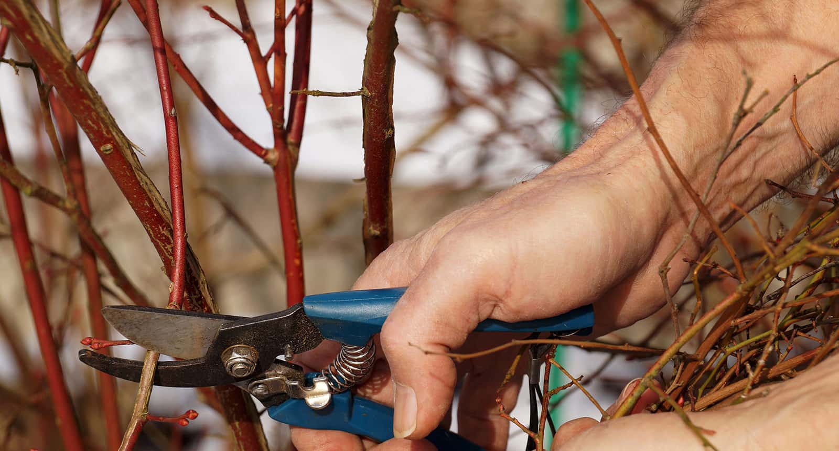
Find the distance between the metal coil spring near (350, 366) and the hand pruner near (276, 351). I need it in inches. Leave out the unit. 1.2
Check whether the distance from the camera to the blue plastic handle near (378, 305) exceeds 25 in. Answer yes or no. no
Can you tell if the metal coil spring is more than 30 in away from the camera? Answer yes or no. no
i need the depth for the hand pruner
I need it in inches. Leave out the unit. 16.5
